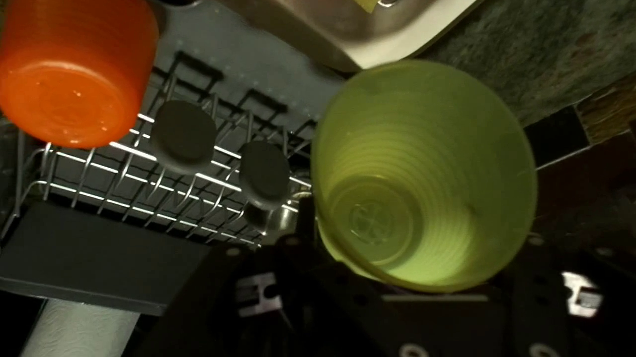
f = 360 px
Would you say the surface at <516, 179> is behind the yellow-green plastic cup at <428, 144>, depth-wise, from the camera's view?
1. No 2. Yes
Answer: 1
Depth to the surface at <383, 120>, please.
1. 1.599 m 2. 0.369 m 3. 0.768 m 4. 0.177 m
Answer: 4
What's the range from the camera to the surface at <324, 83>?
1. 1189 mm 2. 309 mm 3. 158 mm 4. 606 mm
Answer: 2
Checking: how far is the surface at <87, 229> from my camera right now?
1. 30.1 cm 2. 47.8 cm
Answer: 2
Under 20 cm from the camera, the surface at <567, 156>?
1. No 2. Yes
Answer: 1
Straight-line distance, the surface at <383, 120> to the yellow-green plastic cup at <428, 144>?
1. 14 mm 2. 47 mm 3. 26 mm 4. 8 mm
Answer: 3
